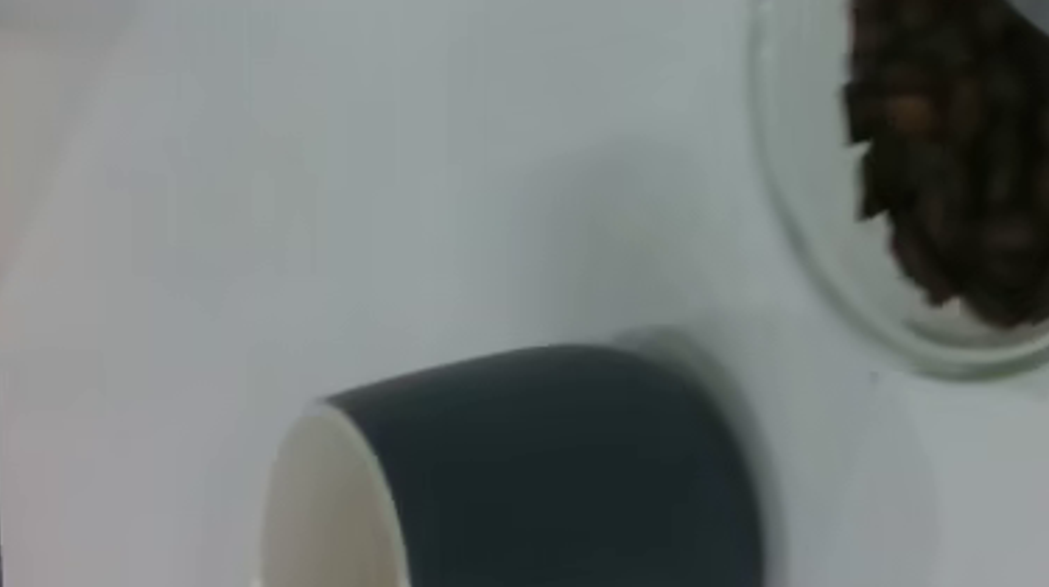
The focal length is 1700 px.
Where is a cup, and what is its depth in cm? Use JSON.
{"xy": [513, 560], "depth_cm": 33.5}
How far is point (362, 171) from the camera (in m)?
0.535
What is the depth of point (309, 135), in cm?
56.8
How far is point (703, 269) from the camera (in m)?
0.393
